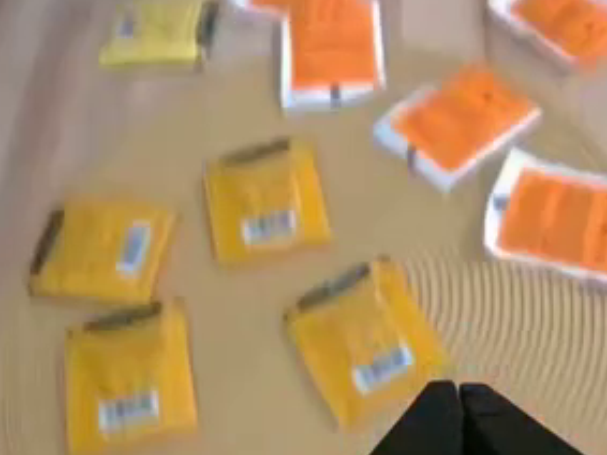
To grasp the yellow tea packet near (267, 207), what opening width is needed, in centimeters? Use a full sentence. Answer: To fit around the yellow tea packet near (267, 207), the fingers should spread 6.5 cm.
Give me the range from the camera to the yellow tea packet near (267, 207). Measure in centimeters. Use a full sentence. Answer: Measured from the camera, the yellow tea packet near (267, 207) is 39.8 cm away.
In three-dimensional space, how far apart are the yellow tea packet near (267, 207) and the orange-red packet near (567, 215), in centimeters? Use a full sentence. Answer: The yellow tea packet near (267, 207) and the orange-red packet near (567, 215) are 16.8 cm apart.
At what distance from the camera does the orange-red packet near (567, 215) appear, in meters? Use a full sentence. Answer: The orange-red packet near (567, 215) lies at roughly 0.374 m from the camera.
